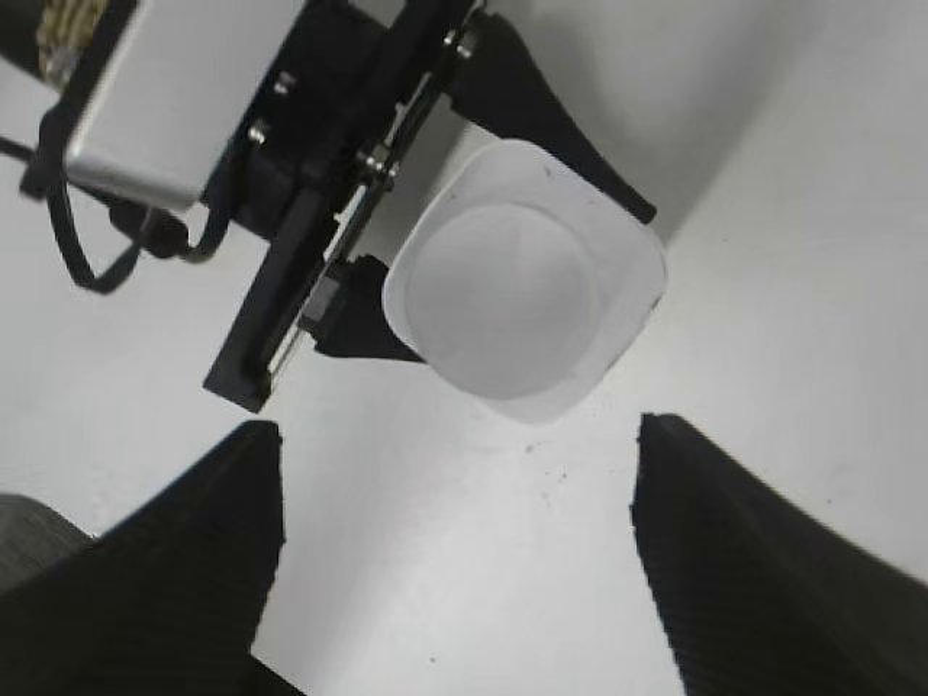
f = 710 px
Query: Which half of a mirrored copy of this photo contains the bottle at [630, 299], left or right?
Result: left
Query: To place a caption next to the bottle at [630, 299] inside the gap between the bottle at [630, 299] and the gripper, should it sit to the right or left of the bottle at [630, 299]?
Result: left
